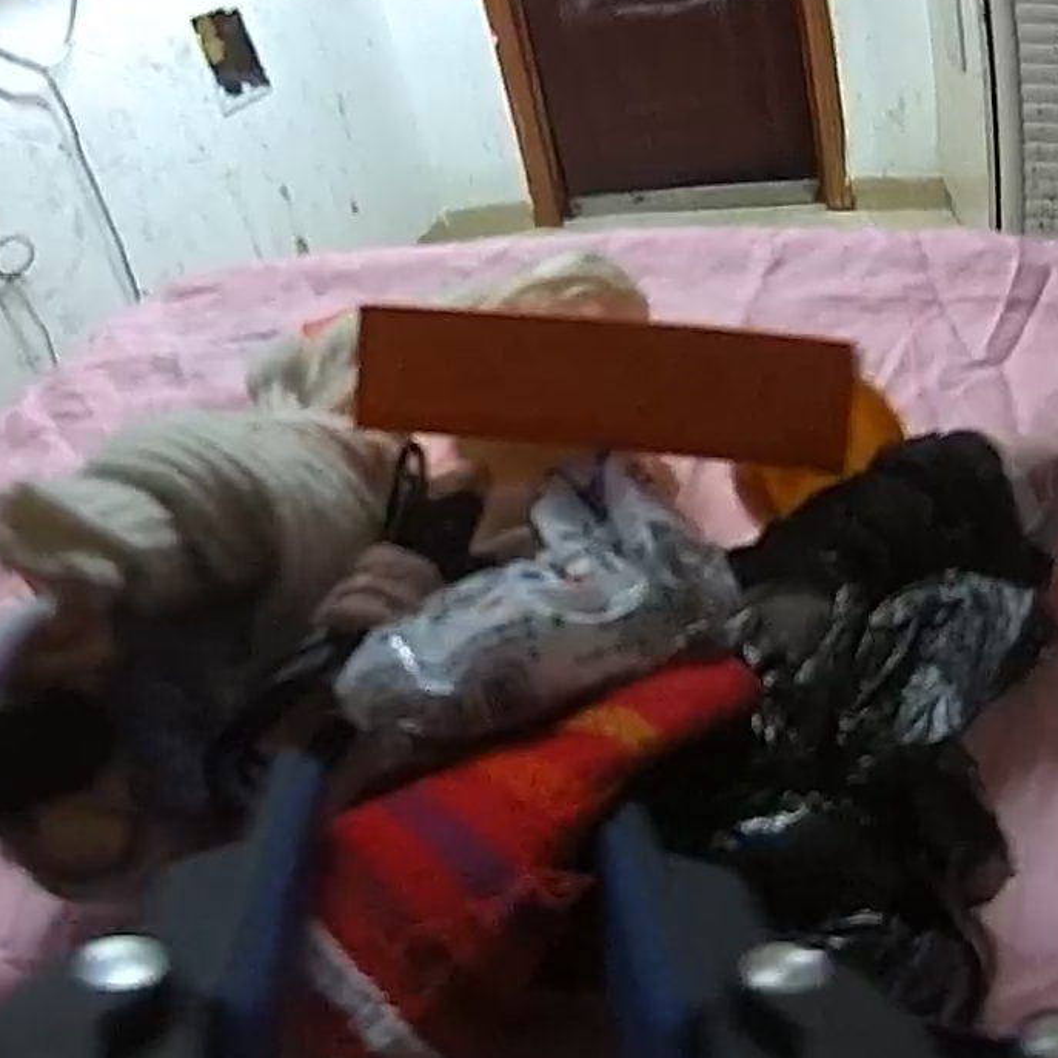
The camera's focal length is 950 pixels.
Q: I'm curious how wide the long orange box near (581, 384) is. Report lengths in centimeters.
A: 2.2
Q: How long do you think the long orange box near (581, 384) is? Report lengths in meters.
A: 0.088
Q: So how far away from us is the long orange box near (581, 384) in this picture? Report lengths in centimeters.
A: 16.1
